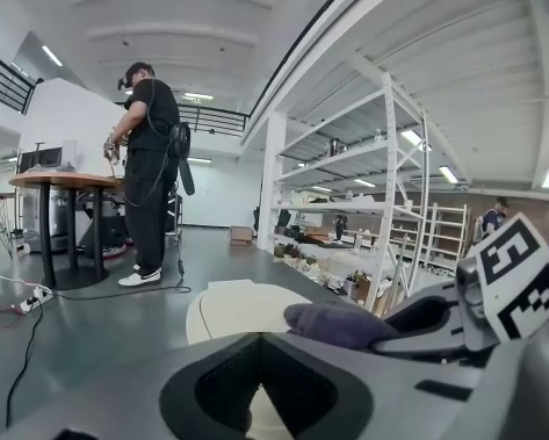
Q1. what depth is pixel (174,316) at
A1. Its depth is about 0.747 metres.

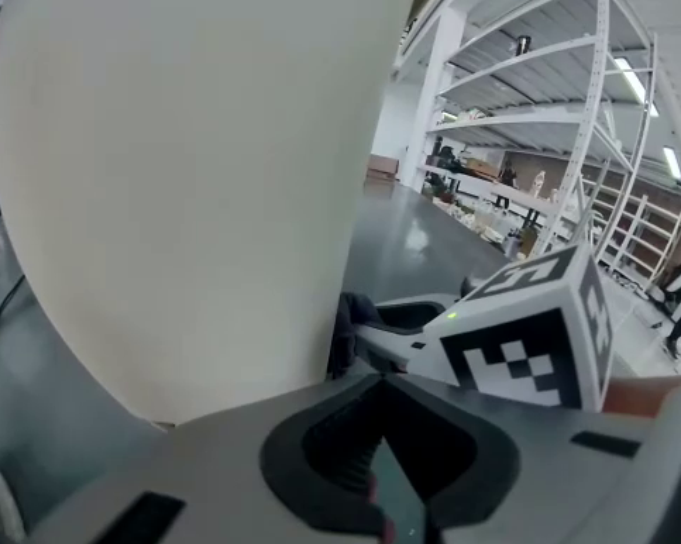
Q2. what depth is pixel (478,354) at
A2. Its depth is about 0.072 metres.

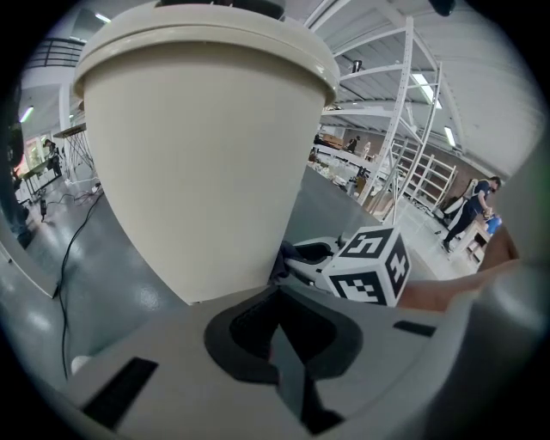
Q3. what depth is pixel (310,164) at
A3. Its depth is about 2.066 metres.

